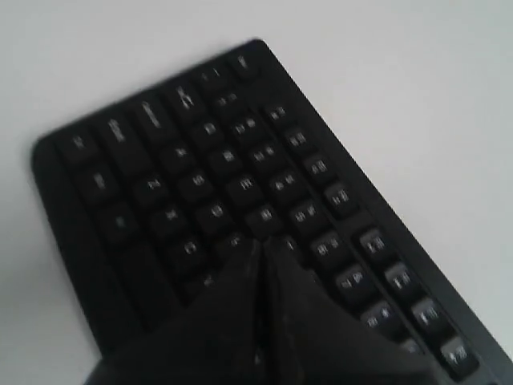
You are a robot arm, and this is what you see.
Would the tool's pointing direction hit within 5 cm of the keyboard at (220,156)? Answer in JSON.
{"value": true}
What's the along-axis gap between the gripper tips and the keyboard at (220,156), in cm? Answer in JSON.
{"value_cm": 8.7}
